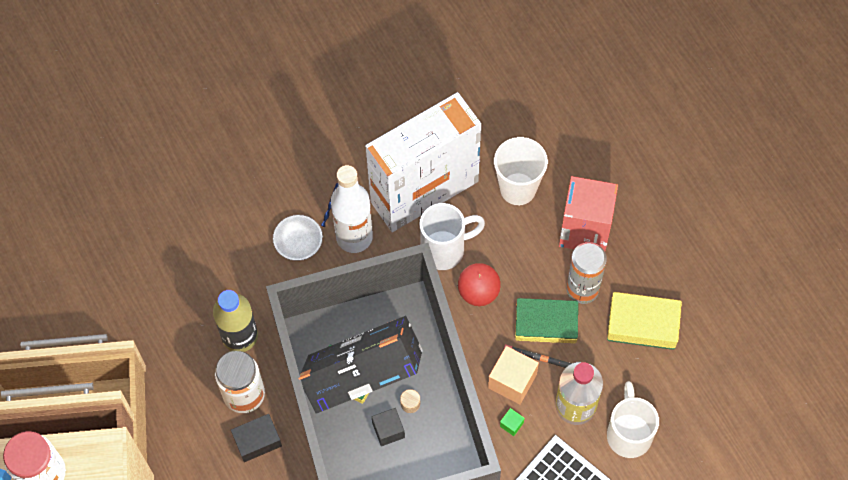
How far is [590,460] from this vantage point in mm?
2570

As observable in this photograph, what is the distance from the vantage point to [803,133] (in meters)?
2.79

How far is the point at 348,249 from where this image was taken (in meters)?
2.70

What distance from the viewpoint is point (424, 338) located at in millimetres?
2649

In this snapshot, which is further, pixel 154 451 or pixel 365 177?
pixel 365 177

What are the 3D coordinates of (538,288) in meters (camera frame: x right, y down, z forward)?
(0.184, 0.078, 2.685)

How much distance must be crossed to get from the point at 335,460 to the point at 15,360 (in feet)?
1.67

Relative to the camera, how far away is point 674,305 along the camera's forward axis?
8.628 ft

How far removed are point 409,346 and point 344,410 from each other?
0.588ft

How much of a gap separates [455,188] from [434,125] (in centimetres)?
18.7

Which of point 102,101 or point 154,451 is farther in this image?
point 102,101

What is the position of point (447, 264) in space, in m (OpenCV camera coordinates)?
(0.038, 0.039, 2.680)

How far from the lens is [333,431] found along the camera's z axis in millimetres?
2589

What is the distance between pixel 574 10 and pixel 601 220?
1.548ft

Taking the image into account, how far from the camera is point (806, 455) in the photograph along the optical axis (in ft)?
8.43

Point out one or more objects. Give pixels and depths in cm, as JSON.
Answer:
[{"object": "box", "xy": [588, 213], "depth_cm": 260.3}, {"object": "block", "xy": [256, 438], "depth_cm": 255.3}]

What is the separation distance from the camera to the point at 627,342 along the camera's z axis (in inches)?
103.97
